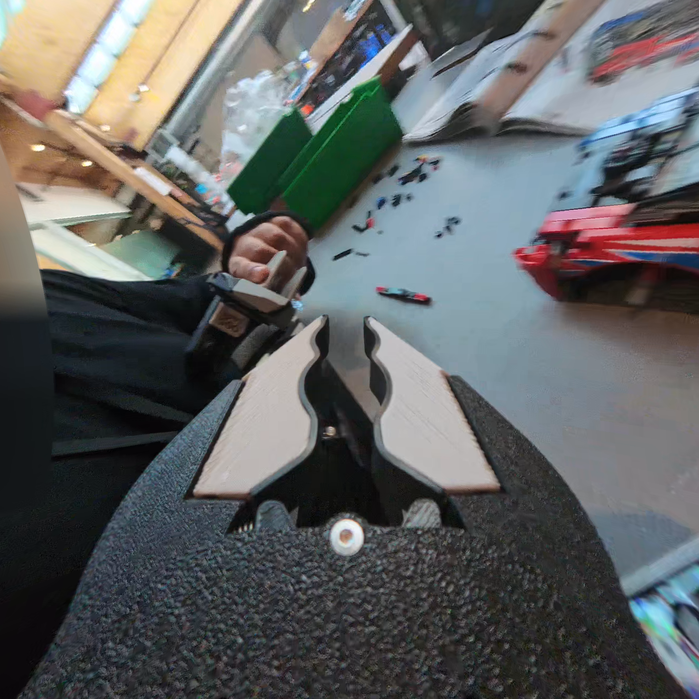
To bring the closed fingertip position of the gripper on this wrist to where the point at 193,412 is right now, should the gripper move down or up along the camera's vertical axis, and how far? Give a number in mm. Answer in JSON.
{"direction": "down", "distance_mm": 78}

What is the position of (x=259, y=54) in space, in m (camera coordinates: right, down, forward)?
(-1.526, -5.024, 4.987)

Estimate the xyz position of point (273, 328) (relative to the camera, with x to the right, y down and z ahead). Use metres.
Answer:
(-0.133, -0.036, 0.511)

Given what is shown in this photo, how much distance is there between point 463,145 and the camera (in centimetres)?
40.6

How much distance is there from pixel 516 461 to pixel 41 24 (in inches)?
242.21

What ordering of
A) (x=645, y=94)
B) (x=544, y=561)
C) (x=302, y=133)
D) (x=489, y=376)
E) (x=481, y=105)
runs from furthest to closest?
1. (x=302, y=133)
2. (x=481, y=105)
3. (x=645, y=94)
4. (x=489, y=376)
5. (x=544, y=561)

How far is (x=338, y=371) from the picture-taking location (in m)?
0.346

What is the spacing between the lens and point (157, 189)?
4.358 metres

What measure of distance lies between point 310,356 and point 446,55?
2.936ft

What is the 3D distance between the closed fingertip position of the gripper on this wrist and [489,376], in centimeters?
12.3

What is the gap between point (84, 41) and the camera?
139.87 inches

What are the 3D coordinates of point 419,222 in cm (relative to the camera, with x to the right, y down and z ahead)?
(9.2, -16.6, 38.5)

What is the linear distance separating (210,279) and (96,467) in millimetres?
172

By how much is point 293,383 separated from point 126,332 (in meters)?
0.348

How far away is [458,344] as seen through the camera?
9.66 inches

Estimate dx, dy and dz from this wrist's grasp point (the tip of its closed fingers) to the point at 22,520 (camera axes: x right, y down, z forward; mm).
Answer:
(-194, 116, 21)

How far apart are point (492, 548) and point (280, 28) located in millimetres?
7244

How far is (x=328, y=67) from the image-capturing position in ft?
9.861

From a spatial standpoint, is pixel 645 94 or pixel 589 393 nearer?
pixel 589 393

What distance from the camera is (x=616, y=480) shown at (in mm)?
141

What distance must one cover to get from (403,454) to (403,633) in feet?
0.109

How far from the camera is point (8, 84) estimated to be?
336.5 centimetres

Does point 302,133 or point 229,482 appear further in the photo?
point 302,133

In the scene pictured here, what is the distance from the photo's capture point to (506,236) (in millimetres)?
268

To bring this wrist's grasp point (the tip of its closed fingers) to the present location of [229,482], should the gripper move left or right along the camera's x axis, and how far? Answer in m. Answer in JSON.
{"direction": "left", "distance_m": 0.026}

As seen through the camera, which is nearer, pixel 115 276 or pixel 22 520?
pixel 22 520

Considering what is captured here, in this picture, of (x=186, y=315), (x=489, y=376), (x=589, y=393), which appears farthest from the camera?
(x=186, y=315)
